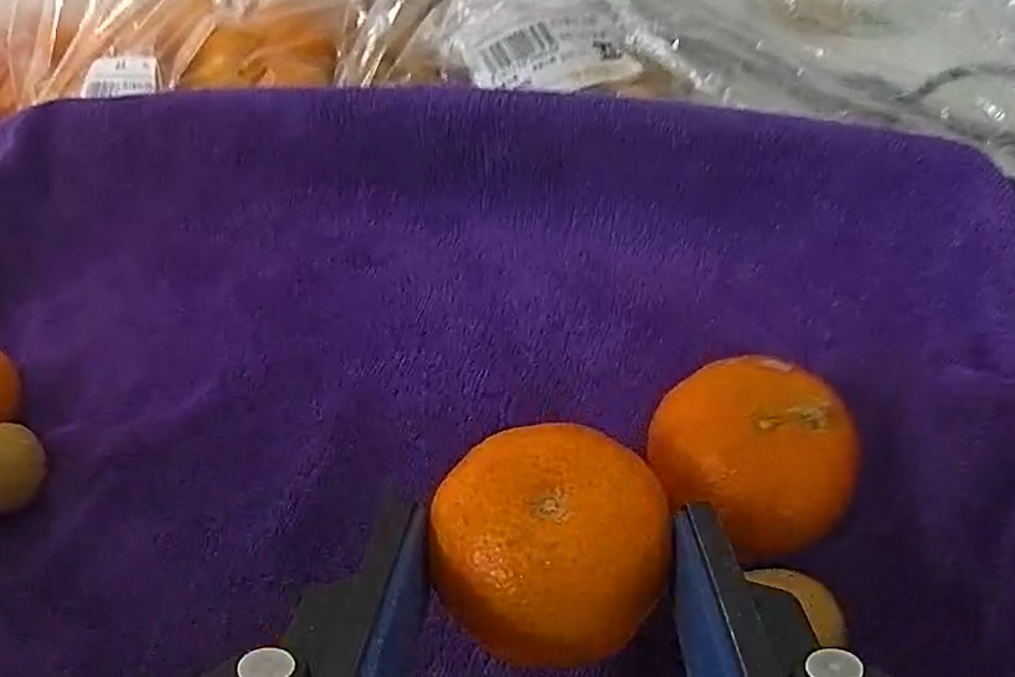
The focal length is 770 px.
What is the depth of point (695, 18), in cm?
21.6
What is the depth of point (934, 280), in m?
0.169
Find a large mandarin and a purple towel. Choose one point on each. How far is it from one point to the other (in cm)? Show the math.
Large mandarin: pixel (550, 562), depth ≈ 10.1 cm
Purple towel: pixel (485, 252), depth ≈ 20.7 cm
Gap across the image ≈ 5.5 cm
Depth gap = 20.7 - 10.1 = 10.6 cm
Total distance = √(gap across the image² + depth gap²) = √(5.5² + 10.6²) = 11.9 cm
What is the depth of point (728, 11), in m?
0.222
